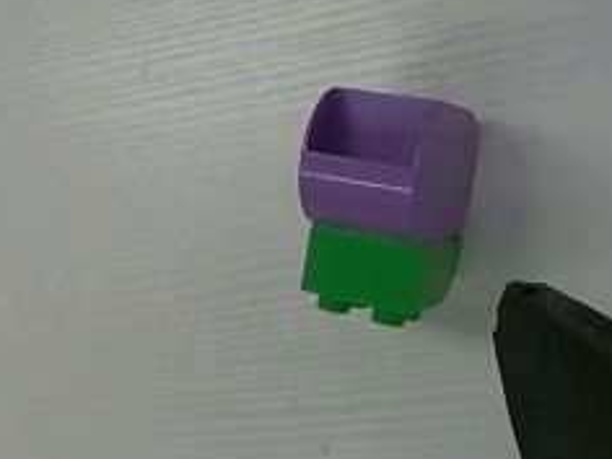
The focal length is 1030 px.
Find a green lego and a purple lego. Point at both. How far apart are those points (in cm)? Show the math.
Green lego: pixel (398, 281), depth ≈ 26.9 cm
Purple lego: pixel (387, 167), depth ≈ 25.5 cm
Difference in the image plane ≈ 3.1 cm
Depth difference = 26.9 - 25.5 = 1.4 cm
Total distance = √(difference in the image plane² + depth difference²) = √(3.1² + 1.4²) = 3.4 cm
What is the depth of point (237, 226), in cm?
34.2
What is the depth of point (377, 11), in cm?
32.2
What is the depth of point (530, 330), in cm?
13.3
